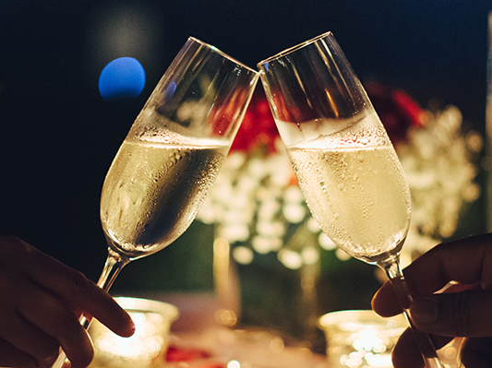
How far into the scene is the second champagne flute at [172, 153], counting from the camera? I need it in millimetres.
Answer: 493 mm
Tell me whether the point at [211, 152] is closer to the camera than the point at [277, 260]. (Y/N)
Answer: Y
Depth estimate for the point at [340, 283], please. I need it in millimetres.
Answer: 642 mm
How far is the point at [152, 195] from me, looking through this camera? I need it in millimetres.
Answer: 491 mm
